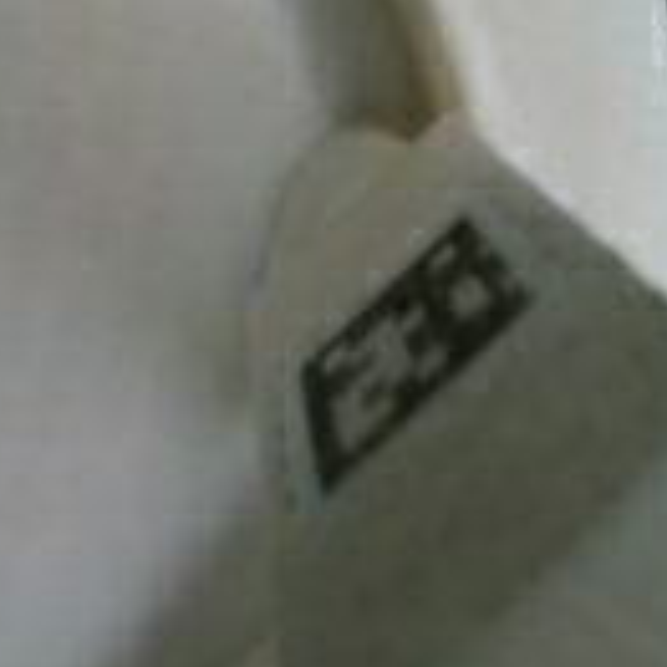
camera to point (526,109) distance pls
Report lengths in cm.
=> 11.1
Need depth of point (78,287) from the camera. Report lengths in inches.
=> 5.2
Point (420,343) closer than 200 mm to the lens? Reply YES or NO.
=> YES
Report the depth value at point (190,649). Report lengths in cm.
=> 14.4
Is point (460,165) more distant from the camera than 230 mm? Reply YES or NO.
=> NO
